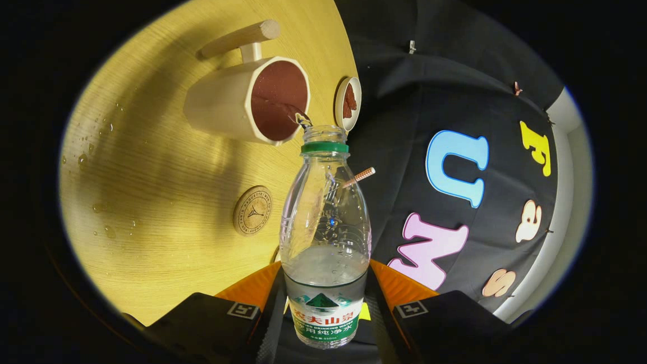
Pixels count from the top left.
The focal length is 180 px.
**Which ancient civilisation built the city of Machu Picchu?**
Machu Picchu was built by the Inca civilisation.

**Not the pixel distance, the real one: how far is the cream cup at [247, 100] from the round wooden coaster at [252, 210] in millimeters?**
Just about 226 millimetres.

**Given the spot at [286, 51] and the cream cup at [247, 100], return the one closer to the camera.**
The closer one is the cream cup at [247, 100].

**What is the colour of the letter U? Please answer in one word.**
Blue

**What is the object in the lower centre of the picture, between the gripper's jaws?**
It is a transparent bottle with a printed label.

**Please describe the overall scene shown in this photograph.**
A wide-angle view shows a gripper holding a clear plastic bottle while a cream vessel with a reddish-brown interior is tipped towards the bottle's mouth. A wood-grain surface with a small round wooden disc lies on the left, and a black fabric bearing colourful letters is on the right.

